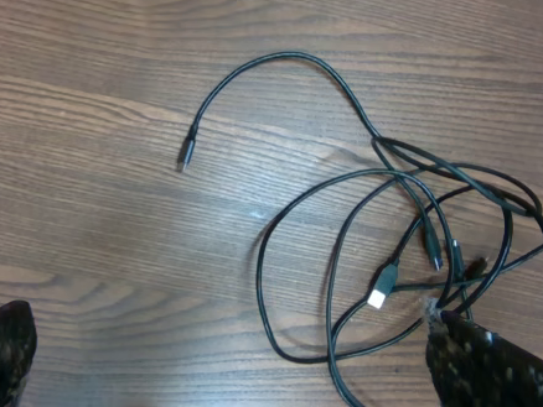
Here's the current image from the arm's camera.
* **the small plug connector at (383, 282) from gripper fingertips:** 0.307 m
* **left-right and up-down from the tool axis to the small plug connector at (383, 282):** right 0.133 m; down 0.169 m
